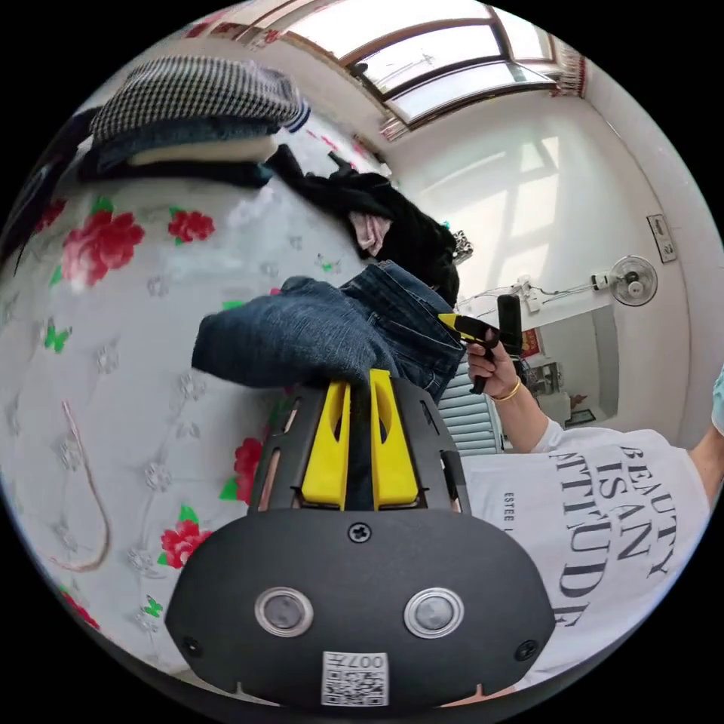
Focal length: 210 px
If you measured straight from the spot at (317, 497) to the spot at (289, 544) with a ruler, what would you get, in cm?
1.9 cm

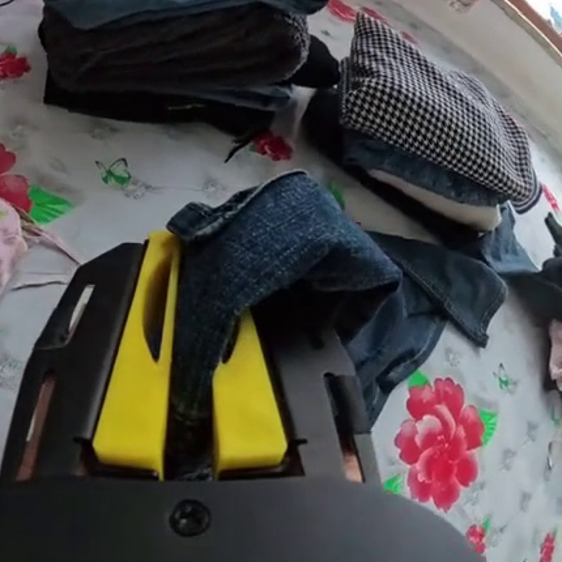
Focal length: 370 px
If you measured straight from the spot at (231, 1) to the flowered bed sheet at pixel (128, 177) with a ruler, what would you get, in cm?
28.6 cm

